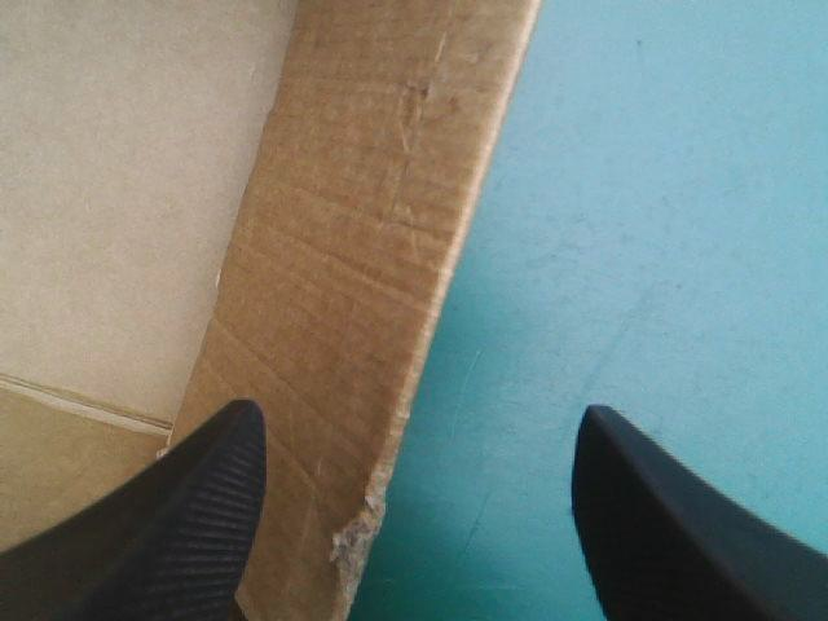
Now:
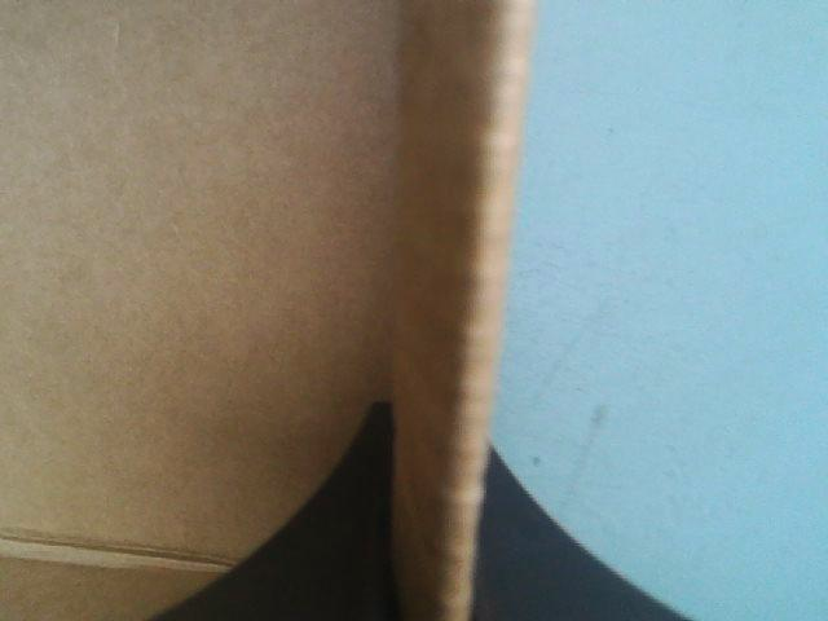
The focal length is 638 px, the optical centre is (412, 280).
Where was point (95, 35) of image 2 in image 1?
out of view
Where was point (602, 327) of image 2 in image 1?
[642, 326]
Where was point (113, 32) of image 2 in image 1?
out of view
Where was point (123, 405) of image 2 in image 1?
out of view
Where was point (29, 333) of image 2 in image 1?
out of view
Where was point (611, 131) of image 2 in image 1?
[644, 41]
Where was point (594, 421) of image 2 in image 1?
hidden
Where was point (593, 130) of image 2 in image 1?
[617, 42]
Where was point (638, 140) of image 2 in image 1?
[684, 51]
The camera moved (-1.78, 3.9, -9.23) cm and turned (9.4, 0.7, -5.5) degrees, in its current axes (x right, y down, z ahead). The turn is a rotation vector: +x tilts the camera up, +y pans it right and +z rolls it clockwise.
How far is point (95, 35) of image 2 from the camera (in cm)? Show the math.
In image 1: out of view, so can't triangulate
Estimated depth ≈ 14.8 cm
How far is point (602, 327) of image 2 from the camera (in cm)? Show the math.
In image 1: (642, 326)
Lens distortion: small
With the camera's turn undone = (642, 326) rotated by (-9.4, -0.7, 5.5) degrees = (629, 455)
Shift in y = 455 - 327 = 128 px
Pixels from centre = 455 - 280 = 175 px
Depth = (focal length * move down - pixels from centre * move ahead) / shift = (638 * 3.9 - 175 * (-9.23)) / 128 = (2488.2 - (-1615.25)) / 128 = 4103.45 / 128 = 32.1 cm
